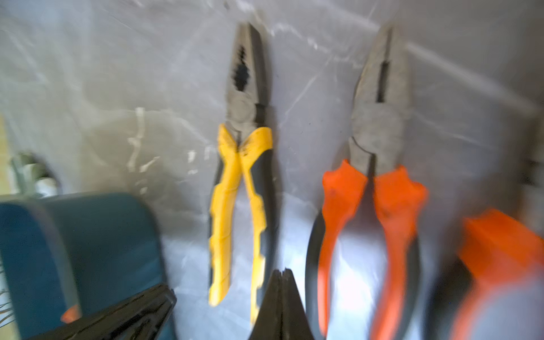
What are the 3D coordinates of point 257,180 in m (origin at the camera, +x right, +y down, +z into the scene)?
(-0.013, 0.005, 0.119)

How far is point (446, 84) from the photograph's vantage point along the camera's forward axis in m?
0.093

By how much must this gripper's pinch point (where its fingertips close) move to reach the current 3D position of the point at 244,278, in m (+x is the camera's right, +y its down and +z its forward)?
(-0.028, 0.031, 0.060)

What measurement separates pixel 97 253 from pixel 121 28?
0.628ft

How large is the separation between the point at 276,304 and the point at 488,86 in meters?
0.128

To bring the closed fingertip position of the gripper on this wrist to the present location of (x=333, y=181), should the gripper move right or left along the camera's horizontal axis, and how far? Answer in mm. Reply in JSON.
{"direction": "right", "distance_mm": 28}

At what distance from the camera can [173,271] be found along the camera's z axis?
0.624 feet

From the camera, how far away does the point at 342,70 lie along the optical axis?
11.1 centimetres

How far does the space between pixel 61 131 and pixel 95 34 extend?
0.139 meters

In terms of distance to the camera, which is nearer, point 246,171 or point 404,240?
point 404,240

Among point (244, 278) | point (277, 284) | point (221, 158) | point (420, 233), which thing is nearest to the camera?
point (277, 284)

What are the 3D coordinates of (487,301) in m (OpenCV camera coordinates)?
(0.104, 0.060, 0.095)

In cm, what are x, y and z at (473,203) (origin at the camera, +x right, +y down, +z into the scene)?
(9.5, 1.5, 9.3)

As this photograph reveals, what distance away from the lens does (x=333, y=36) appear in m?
0.111

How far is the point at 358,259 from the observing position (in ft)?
0.388

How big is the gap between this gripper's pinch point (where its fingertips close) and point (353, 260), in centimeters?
5.2

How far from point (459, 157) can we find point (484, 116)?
0.77 inches

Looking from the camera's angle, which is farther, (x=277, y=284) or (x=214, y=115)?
(x=214, y=115)

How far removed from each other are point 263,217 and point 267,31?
11.4cm

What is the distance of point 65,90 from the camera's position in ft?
0.788

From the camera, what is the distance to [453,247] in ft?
0.321

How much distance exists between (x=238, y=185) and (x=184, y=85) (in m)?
0.092

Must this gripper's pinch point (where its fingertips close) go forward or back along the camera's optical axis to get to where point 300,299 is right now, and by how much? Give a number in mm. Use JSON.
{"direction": "back", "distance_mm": 22}

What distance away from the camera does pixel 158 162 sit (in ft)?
0.597

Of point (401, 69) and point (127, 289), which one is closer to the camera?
point (401, 69)

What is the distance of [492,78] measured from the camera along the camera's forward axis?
0.282 ft

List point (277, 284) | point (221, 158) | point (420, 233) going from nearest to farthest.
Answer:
point (277, 284), point (420, 233), point (221, 158)
